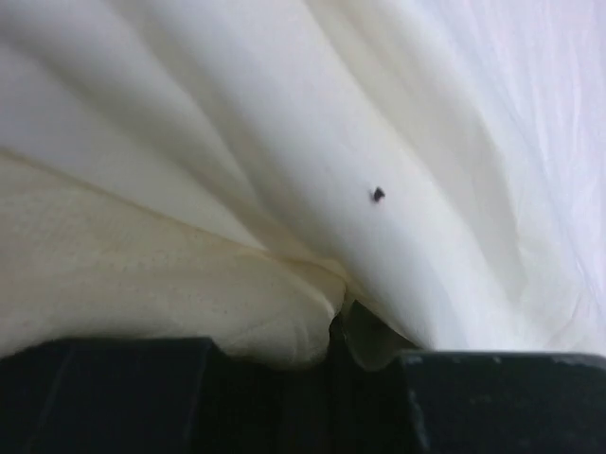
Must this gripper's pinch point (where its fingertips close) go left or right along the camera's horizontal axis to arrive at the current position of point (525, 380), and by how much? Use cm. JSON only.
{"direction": "right", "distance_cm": 2.0}

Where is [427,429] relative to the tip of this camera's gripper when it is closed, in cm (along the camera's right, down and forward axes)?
(1.2, 0.0, -11.6)

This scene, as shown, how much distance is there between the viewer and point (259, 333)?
7.7 centimetres

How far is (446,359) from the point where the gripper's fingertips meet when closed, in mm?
113

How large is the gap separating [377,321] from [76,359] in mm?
69

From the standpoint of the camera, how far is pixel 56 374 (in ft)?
0.106

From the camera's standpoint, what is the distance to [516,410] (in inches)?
1.19

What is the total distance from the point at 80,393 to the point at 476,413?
0.111 ft

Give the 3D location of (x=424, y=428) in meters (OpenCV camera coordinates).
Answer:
(0.010, 0.018, 0.034)

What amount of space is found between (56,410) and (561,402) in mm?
42

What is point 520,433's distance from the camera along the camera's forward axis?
29 mm

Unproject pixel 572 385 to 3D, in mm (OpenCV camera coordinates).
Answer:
(22, 13, 32)

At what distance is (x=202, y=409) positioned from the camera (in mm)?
39

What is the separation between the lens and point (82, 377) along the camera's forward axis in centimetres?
3.2

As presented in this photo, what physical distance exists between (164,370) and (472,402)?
0.030m

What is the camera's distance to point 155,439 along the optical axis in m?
0.036

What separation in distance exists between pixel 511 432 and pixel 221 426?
0.032m

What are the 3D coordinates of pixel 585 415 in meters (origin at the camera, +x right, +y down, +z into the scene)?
(0.022, 0.015, 0.030)

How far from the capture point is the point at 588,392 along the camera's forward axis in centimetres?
3.1

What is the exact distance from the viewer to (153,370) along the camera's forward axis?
3.7 centimetres

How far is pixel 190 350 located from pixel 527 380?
3.3cm
